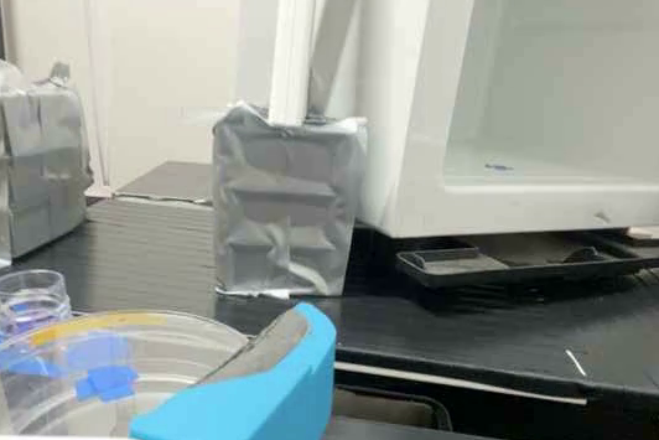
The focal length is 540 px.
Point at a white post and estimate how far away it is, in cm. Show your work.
Position in the image: (288, 41)
Opposite edges: (276, 44), (311, 48)
Span in pixels = √((311 − 276)² + (48 − 44)²) = 35 px
Real span ≈ 2.1 cm
Depth = focal length × real span ÷ span in pixels = 540 × 2.1 ÷ 35 = 32.4 cm
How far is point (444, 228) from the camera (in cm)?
37.8
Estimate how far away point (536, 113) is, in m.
0.599
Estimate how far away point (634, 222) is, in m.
0.458
